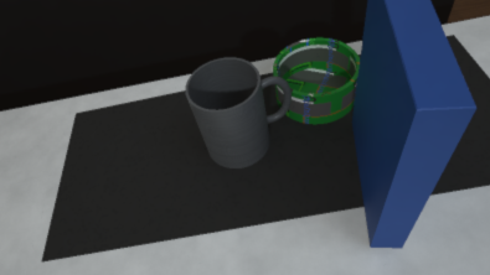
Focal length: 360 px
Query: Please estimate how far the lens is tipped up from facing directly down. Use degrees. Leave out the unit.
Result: 38
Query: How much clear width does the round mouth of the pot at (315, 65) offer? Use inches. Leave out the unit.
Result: 4
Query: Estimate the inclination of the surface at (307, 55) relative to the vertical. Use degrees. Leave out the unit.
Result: 0
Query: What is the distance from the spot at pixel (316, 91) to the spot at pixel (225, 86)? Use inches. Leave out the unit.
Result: 6
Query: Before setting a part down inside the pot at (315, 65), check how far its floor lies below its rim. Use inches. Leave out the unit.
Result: 2
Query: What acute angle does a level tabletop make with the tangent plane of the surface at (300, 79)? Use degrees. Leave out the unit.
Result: 1
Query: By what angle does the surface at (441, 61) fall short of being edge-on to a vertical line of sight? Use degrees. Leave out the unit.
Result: 90
